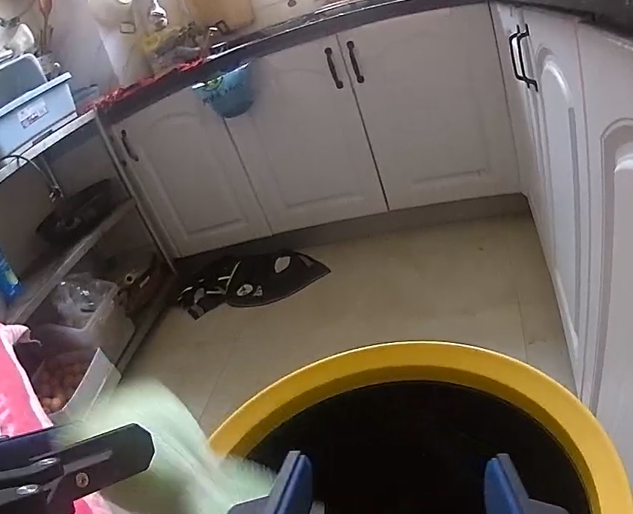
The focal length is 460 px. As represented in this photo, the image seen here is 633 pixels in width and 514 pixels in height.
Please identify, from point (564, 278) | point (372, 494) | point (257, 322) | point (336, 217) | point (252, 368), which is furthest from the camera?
point (336, 217)

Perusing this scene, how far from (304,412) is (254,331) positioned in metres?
1.039

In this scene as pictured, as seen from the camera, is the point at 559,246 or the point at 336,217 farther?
the point at 336,217

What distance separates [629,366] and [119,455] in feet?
1.359

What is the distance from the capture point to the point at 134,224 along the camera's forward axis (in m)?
1.658

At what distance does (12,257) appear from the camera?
142.2 cm

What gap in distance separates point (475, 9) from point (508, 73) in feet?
0.688

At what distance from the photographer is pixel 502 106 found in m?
1.173

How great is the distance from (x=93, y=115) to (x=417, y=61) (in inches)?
41.68

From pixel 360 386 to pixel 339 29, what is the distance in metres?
1.124

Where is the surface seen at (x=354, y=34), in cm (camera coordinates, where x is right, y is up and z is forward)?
(7.9, 62.1, 117.3)

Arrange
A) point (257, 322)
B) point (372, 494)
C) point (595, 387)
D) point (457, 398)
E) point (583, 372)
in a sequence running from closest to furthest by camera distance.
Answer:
point (457, 398) → point (372, 494) → point (595, 387) → point (583, 372) → point (257, 322)

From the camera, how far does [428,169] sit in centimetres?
135.1

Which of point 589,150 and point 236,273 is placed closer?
point 589,150

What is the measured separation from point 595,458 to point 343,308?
1.095 meters

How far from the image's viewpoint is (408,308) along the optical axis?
1185mm

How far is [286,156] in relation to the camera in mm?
1431

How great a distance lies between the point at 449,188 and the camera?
4.489 feet

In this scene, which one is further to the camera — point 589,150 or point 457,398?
point 589,150

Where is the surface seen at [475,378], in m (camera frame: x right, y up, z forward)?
(0.102, -0.077, 0.277)

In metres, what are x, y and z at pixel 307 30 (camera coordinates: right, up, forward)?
(-0.050, 0.644, 1.194)

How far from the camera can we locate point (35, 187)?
61.82 inches

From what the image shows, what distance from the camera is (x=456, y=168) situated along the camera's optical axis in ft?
4.347
